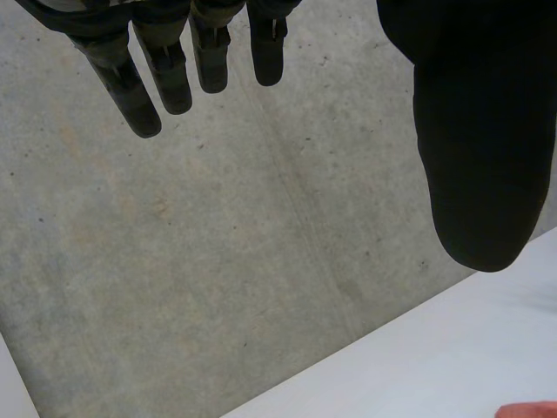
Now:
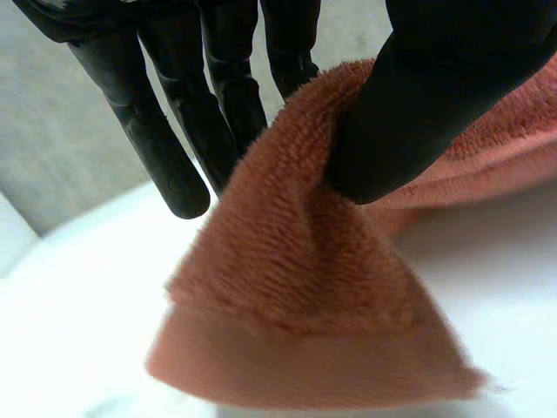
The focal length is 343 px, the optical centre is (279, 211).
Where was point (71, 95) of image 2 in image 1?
[147, 333]
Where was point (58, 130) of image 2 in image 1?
[128, 369]
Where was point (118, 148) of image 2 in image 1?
[185, 385]
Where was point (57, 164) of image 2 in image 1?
[119, 406]
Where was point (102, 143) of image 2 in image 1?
[169, 381]
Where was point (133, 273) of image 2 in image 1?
out of view
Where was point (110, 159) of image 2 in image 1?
[174, 398]
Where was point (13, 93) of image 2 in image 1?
[93, 335]
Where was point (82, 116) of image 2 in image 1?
[154, 353]
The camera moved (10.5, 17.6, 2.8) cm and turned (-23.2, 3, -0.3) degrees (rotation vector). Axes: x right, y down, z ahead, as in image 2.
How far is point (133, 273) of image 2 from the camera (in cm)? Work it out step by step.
Same point in image 1: out of view, so can't triangulate
Depth ≈ 37.6 cm
